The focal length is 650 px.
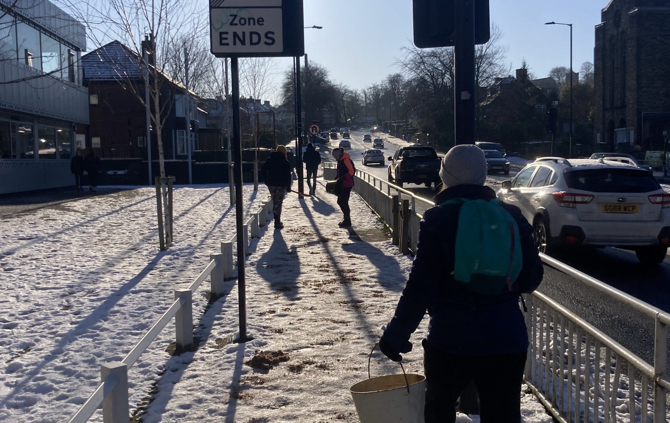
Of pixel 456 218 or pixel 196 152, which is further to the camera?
pixel 196 152

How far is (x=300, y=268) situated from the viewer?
30.9ft

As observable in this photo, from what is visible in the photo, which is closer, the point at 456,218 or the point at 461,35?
the point at 456,218

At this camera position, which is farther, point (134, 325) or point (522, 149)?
point (522, 149)

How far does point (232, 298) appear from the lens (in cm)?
754

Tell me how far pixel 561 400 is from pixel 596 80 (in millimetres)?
59737

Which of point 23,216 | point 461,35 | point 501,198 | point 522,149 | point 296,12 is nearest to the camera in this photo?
point 461,35

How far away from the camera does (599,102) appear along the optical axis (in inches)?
2254

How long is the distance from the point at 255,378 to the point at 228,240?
7.33 m

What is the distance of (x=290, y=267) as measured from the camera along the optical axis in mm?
9539

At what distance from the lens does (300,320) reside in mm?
6484

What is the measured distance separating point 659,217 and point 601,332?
249 inches

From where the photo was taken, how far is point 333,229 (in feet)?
45.2

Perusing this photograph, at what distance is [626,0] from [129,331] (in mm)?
55872

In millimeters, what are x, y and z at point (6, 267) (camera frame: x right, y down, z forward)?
(-4706, 797, 9250)

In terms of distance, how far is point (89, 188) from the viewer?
2758 cm

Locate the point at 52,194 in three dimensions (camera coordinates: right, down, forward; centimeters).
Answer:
(-1069, -66, 2447)

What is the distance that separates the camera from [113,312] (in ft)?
22.3

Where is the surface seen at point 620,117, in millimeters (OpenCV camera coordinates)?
(24030, -7922, 54375)

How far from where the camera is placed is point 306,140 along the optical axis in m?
65.3

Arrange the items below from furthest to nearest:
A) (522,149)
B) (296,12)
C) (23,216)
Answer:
1. (522,149)
2. (23,216)
3. (296,12)

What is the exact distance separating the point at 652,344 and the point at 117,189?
83.0 feet

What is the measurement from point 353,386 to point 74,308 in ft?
16.0
